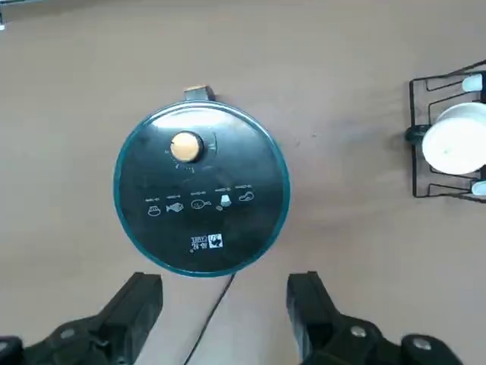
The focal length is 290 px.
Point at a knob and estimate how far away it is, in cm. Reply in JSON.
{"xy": [185, 146], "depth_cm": 31.9}
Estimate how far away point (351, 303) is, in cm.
62.1
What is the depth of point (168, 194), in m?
0.346
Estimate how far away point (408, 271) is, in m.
0.604
